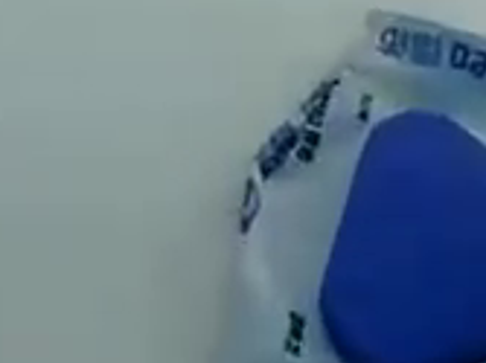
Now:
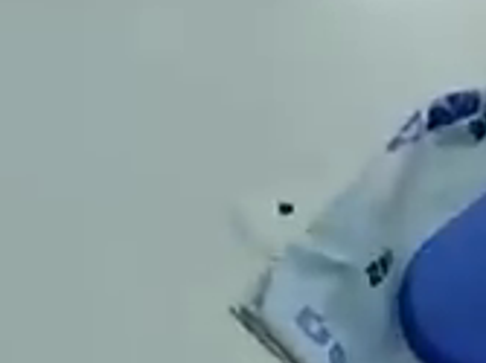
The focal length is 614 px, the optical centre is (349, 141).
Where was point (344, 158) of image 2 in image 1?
out of view
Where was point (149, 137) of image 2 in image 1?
out of view
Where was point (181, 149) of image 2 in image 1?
out of view
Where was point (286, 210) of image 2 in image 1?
out of view
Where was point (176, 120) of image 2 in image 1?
out of view
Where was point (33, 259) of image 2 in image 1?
out of view
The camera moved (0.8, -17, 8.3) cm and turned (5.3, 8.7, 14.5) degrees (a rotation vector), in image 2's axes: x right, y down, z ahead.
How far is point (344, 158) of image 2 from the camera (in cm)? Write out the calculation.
In image 1: out of view, so can't triangulate
Depth: about 41.4 cm
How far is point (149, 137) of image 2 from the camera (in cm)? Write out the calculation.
In image 1: out of view, so can't triangulate
Depth: about 40.7 cm
